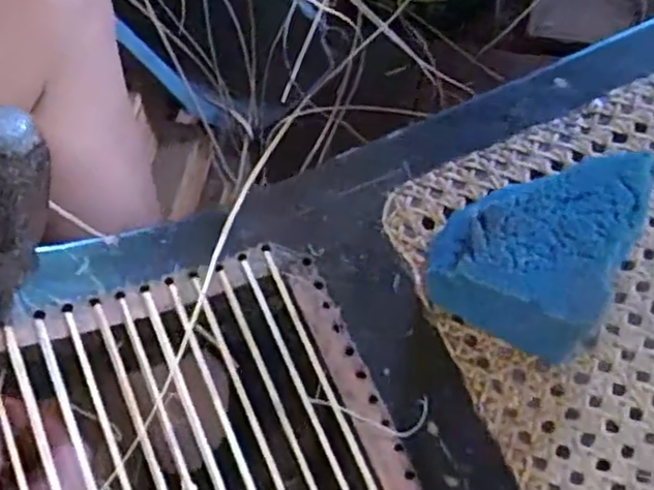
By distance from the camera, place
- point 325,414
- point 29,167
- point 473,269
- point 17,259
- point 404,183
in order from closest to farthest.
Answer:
1. point 29,167
2. point 17,259
3. point 473,269
4. point 325,414
5. point 404,183

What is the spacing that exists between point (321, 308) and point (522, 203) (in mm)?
111

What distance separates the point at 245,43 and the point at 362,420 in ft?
1.217

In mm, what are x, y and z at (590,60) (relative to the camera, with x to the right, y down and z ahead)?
(146, -103, 385)

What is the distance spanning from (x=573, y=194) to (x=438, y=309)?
0.085m

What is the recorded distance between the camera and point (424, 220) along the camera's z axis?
0.363 meters

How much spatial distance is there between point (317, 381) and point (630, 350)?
152 mm

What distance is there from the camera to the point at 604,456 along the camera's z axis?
0.323 m

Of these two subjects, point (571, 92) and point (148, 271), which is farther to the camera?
point (571, 92)

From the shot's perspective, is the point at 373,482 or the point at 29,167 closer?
the point at 29,167

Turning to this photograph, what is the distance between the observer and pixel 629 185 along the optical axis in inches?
12.14

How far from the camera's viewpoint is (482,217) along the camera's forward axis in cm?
31.0

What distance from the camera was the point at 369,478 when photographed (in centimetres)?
32.5

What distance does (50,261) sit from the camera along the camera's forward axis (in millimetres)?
330

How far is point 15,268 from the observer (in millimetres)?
262

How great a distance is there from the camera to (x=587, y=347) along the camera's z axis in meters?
0.340

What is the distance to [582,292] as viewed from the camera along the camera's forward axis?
0.973 feet

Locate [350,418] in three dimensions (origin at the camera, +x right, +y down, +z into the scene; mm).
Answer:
(11, 81, 332)

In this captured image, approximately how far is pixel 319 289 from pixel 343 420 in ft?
0.214

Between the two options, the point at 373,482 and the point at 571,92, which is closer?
the point at 373,482

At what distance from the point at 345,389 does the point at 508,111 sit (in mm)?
174

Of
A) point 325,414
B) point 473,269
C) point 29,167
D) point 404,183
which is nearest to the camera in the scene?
point 29,167

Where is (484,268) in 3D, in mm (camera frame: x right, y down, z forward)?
(68, 10, 300)
